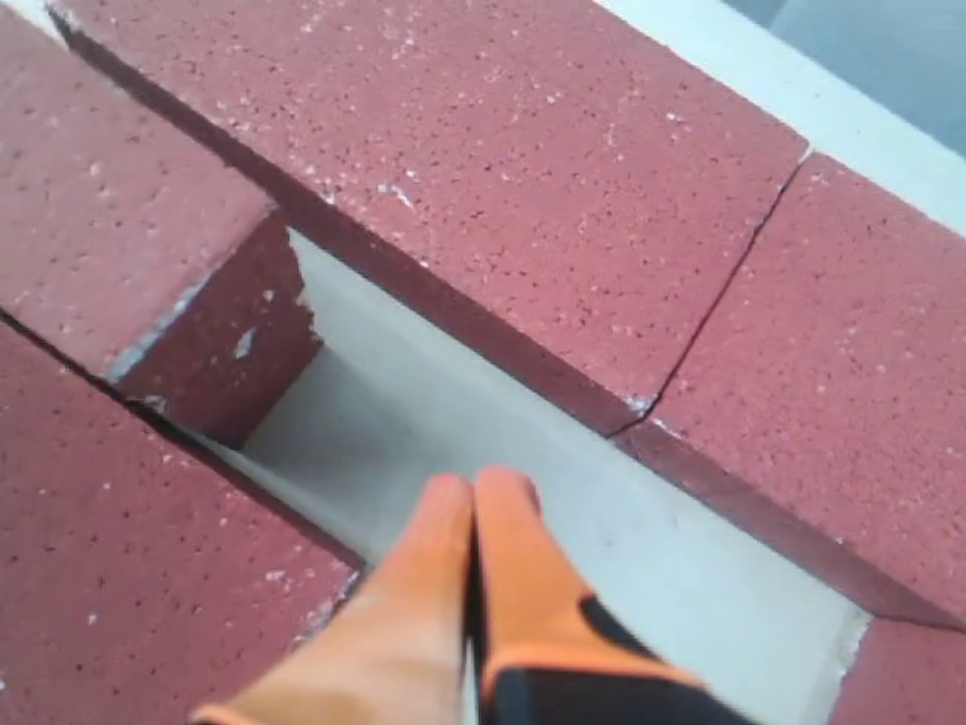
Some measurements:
the red brick at (529, 169) offset above or below gripper aim (wrist camera) - up by 4 centimetres
TCP approach distance the red brick at (529, 169) - 14 centimetres
the red brick at (529, 169) lateral side vs the fingertips - right
